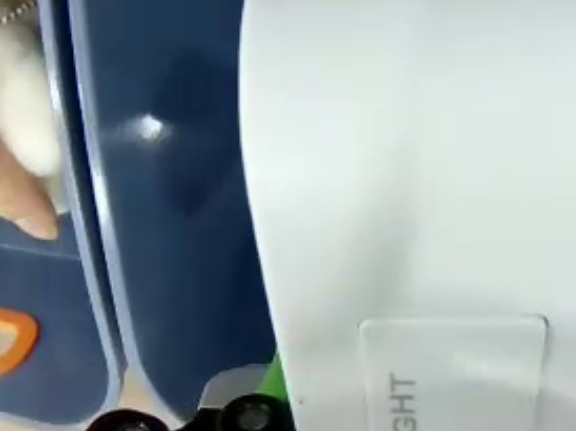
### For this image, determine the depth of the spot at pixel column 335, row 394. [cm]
9.1 cm

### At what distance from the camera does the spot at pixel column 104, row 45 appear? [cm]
17.0 cm

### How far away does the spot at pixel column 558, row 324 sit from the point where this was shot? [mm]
79 mm

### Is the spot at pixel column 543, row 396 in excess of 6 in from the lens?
nope

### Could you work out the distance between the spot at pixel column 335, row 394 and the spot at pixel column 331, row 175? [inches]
1.2 in

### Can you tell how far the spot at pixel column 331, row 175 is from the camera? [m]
0.072 m

